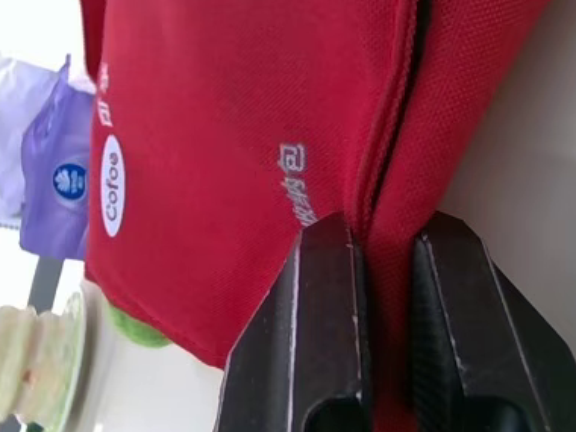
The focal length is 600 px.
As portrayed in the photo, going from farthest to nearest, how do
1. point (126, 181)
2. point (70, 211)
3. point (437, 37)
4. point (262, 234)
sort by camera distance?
point (70, 211) → point (126, 181) → point (262, 234) → point (437, 37)

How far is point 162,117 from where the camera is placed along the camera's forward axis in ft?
0.48

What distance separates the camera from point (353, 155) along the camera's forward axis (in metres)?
0.09

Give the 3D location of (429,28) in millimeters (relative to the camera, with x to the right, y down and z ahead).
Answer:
(18, -25, 75)

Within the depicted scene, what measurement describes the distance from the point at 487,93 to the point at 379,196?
0.02 metres

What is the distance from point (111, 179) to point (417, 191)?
123mm

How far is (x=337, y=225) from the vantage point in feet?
0.27

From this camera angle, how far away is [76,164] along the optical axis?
38.1 centimetres

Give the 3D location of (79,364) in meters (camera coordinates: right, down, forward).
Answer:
(-0.143, 0.102, 0.412)

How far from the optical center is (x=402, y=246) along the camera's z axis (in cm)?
8.0

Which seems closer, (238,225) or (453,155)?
(453,155)

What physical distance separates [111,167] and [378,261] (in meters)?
0.12

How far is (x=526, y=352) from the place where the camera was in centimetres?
6.4

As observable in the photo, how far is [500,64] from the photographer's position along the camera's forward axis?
76 mm

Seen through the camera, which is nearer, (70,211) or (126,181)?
(126,181)

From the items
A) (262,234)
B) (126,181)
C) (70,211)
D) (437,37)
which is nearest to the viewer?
(437,37)

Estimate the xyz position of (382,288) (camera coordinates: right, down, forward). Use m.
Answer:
(0.013, 0.010, 0.081)

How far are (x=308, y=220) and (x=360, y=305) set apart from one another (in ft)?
0.13

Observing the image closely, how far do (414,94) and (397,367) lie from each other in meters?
0.04

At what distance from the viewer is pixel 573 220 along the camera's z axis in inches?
3.33

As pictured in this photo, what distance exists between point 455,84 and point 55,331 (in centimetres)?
40.9

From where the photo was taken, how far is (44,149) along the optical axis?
0.38 meters

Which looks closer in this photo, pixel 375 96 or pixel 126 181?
pixel 375 96
